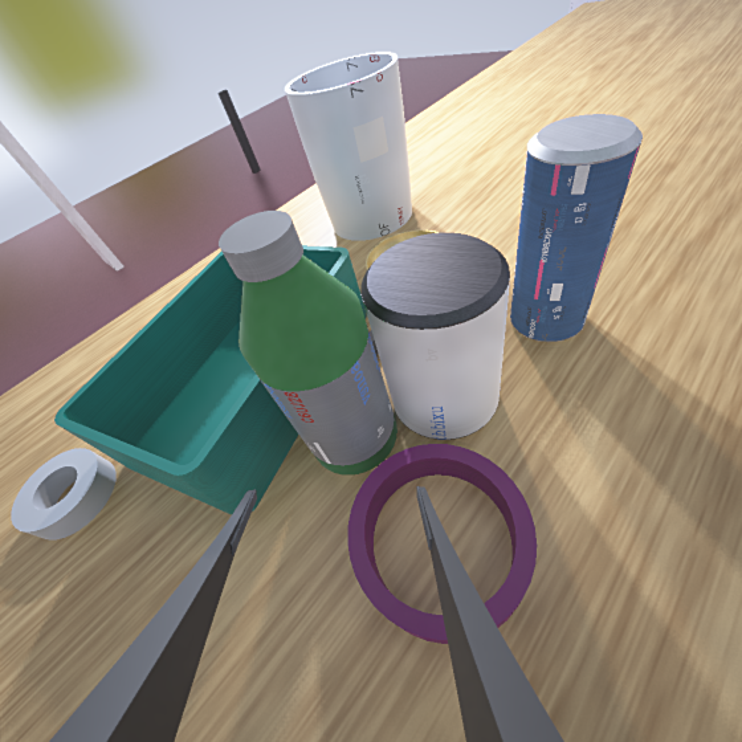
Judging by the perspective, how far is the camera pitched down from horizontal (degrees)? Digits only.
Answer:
49
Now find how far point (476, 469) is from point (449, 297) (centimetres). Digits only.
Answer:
9.7
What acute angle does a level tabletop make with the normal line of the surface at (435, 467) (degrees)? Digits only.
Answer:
0
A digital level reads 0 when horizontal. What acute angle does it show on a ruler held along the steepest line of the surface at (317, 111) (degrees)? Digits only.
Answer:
90
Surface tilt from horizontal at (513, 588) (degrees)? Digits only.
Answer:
0
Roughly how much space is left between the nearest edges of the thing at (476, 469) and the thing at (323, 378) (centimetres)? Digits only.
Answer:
1.2
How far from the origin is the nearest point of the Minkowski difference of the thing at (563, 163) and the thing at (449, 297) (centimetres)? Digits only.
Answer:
4.2
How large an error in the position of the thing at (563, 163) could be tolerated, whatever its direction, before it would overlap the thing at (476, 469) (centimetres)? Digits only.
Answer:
11.3
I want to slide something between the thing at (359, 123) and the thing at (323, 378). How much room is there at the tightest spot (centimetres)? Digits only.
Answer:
21.7
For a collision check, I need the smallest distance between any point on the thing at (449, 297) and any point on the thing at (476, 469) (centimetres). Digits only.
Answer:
1.4
